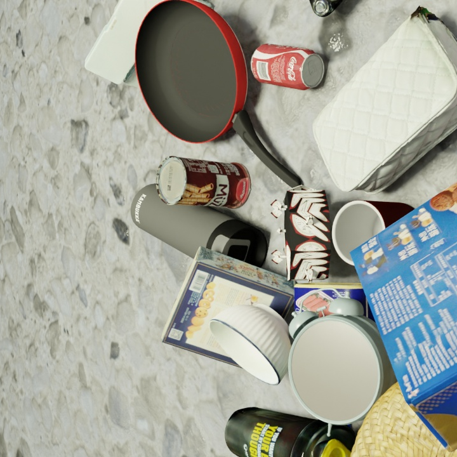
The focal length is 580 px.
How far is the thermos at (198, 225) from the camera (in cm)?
89.5
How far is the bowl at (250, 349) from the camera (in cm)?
74.8
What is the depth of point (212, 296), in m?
0.79
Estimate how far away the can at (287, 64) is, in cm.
78.4
